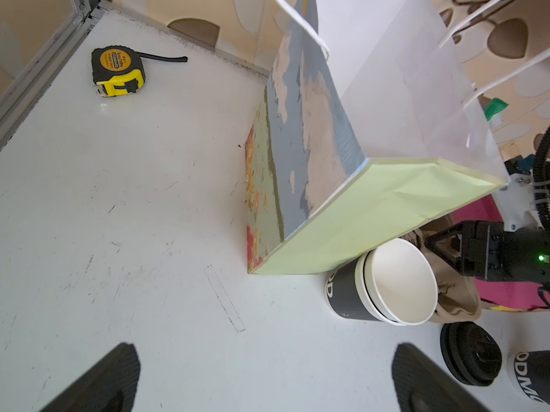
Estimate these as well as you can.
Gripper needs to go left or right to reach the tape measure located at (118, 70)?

Left

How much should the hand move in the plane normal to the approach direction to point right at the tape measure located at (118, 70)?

Left: 21.7 cm, up: 8.5 cm

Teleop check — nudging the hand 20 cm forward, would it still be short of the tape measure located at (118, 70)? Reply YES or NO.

YES

